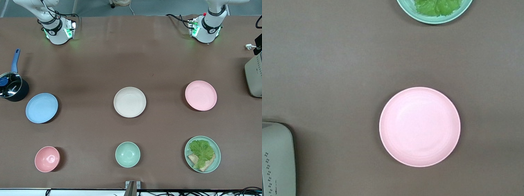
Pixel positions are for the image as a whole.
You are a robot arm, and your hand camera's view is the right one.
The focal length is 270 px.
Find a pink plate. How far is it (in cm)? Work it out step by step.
Position in the image: (420, 126)
Edges: (379, 126), (460, 126)
Apparent size = 460 − 379 = 81 px
Real size ≈ 20.1 cm
Depth = focal length × real size / apparent size = 270 × 20.1 / 81 = 67.0 cm
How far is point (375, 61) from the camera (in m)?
0.664
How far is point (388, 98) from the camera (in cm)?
67.6
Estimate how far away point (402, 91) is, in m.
0.658
